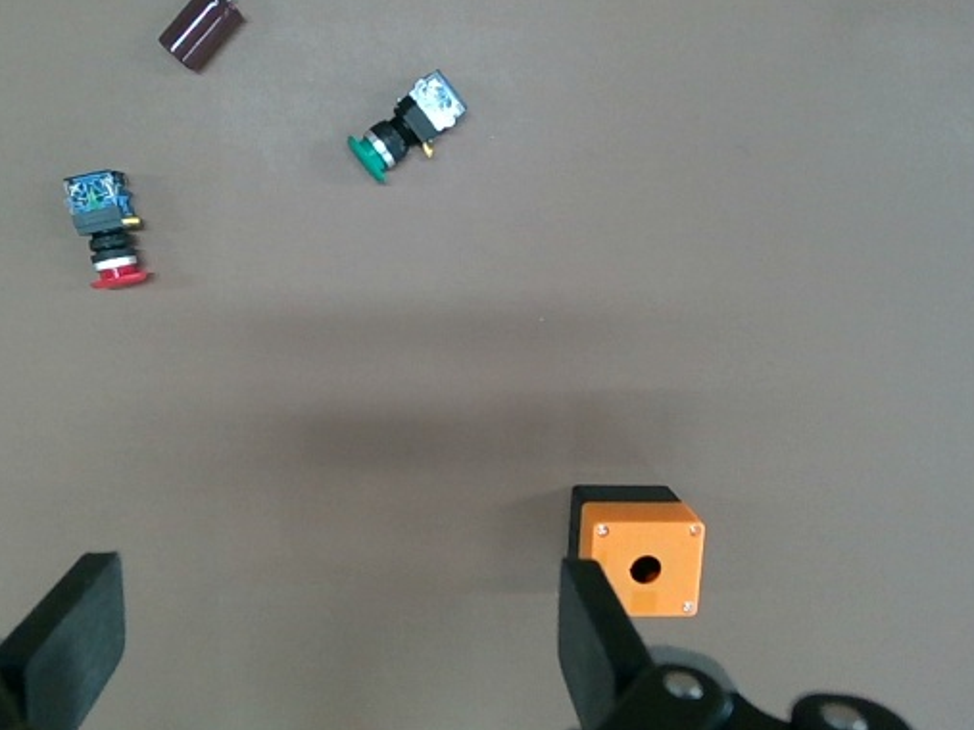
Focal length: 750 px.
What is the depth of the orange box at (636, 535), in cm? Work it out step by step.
Real size ~ 9.0 cm
Endpoints: (636, 486), (636, 615)
Size in the image = 615 - 486 = 129 px
Depth = focal length * real size / size in the image = 750 * 9.0 / 129 = 52.3 cm
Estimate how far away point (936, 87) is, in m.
0.518
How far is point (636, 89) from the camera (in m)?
0.516
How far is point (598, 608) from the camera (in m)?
0.126
